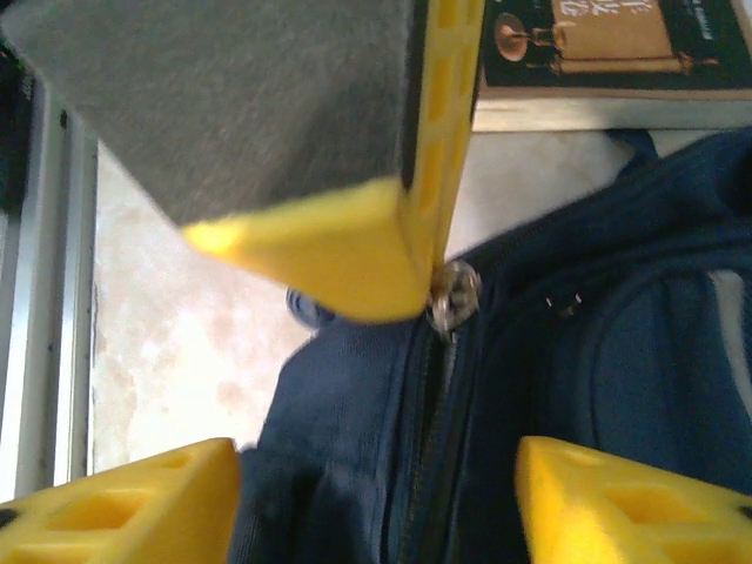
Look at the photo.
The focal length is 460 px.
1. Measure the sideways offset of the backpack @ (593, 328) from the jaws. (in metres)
Right 0.06 metres
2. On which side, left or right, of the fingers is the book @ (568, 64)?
Right
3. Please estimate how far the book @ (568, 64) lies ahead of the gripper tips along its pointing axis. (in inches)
8 inches
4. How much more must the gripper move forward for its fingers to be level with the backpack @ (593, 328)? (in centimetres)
4 centimetres
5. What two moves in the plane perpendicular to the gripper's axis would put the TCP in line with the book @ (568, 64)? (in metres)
Right 0.10 metres / up 0.07 metres
